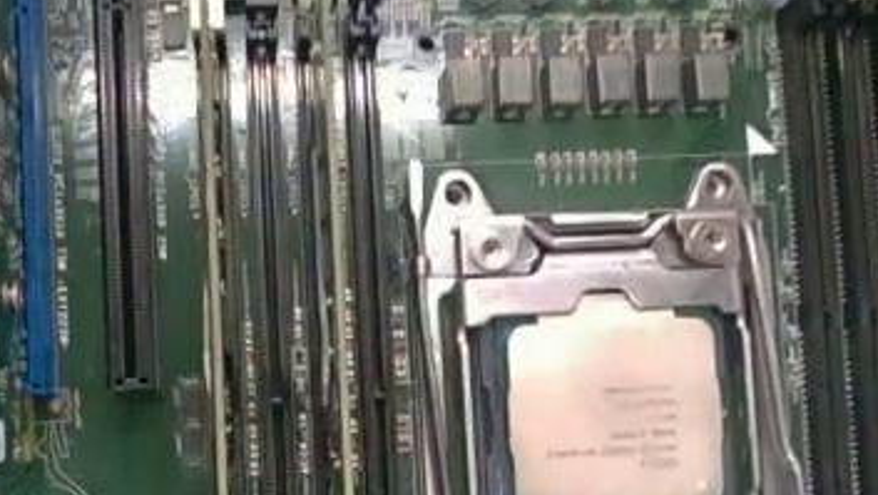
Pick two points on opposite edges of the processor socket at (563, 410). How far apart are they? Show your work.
Physical span ≈ 7.5 cm
Edge pixels: (419, 422), (784, 393)
Apparent span = sqrt((784 - 419)^2 + (422 - 393)^2) = 366 px
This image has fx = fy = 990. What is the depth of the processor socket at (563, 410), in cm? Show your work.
Distance = focal length * physical span / apparent span = 990 * 7.5 / 366 = 20.3 cm
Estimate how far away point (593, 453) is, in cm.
19.7
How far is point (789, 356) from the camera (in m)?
0.207
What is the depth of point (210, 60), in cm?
18.9
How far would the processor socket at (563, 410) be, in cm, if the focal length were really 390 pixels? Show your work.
Distance = focal length * physical span / apparent span = 390 * 7.5 / 366 = 8.0 cm
